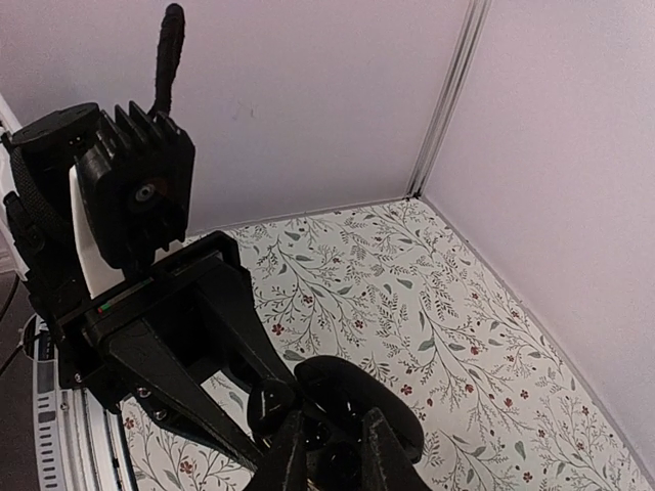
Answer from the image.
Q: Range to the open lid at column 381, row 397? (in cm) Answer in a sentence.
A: The open lid at column 381, row 397 has a depth from the camera of 10.5 centimetres.
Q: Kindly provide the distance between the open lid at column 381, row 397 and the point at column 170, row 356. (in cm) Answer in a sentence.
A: In the real scene, the open lid at column 381, row 397 and the point at column 170, row 356 are separated by 7.8 centimetres, point to point.
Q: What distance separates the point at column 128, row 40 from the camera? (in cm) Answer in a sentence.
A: The depth of the point at column 128, row 40 is 39.0 centimetres.
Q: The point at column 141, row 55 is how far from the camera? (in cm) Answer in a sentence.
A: From where the picture was taken, the point at column 141, row 55 is about 41.6 centimetres away.
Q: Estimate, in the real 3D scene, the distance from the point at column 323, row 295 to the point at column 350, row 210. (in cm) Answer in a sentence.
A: The point at column 350, row 210 lies at a distance from the point at column 323, row 295 of about 24.8 centimetres.
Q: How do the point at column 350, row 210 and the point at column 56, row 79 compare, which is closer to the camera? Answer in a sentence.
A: Of the point at column 350, row 210 and the point at column 56, row 79, the one in front from the camera's view is the point at column 56, row 79.
